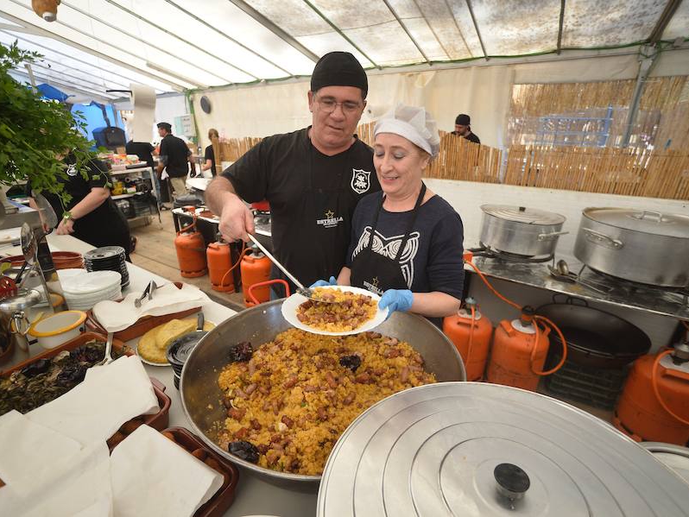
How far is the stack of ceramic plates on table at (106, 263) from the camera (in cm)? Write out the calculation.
Edge pixels: (84, 267), (127, 267)
Real size ~ 28.2 cm
Size in the image = 127 - 84 = 43 px
Focal length ~ 310 px
Depth = focal length * real size / size in the image = 310 * 28.2 / 43 = 203.3 cm
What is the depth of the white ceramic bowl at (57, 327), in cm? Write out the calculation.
Edge pixels: (32, 337), (85, 312)
Real size ~ 27.9 cm
Size in the image = sqrt((85 - 32)**2 + (337 - 312)**2) = 59 px
Depth = focal length * real size / size in the image = 310 * 27.9 / 59 = 146.6 cm
